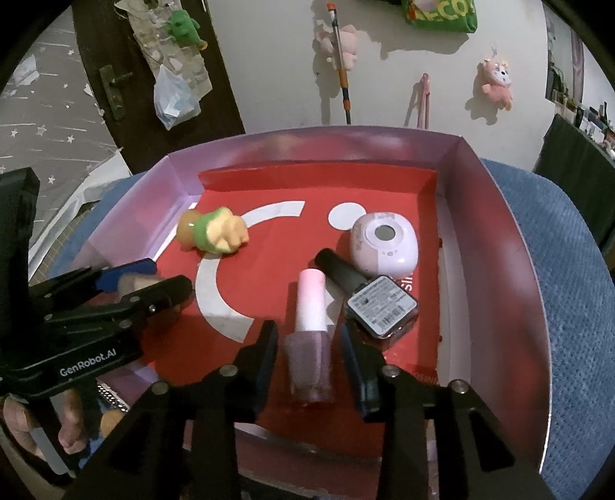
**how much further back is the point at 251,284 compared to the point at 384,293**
about 4.9 cm

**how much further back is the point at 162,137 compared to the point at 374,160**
about 57.3 cm

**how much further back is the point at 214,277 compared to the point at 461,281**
about 4.5 cm

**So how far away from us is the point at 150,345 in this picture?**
about 15.1 cm

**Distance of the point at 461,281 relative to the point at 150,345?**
about 24.0 cm

